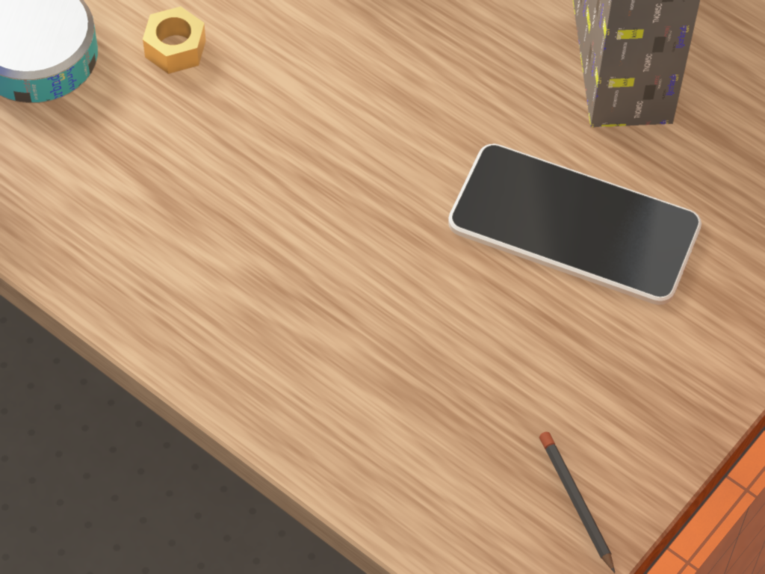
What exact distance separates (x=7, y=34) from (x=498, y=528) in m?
0.480

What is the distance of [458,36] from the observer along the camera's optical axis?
1.513m

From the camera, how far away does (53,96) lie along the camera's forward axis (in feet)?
4.824

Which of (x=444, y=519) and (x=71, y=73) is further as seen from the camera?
(x=71, y=73)

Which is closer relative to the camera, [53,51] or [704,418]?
[704,418]

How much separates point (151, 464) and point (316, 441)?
737 millimetres

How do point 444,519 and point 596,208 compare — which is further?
point 596,208

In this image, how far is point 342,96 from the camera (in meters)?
1.484

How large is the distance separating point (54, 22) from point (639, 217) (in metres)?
0.420

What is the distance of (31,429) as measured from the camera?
207.2 centimetres

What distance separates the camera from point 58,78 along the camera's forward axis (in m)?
1.457

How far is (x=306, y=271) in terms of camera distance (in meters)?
1.409

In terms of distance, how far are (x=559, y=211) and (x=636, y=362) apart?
12.0 cm

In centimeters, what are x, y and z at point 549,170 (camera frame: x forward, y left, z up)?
(144.4, -11.2, 7.8)

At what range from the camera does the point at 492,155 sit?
1.450m

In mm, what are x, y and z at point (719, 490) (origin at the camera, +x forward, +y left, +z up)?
(1209, -189, -114)

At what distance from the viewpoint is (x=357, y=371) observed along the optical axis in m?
1.370
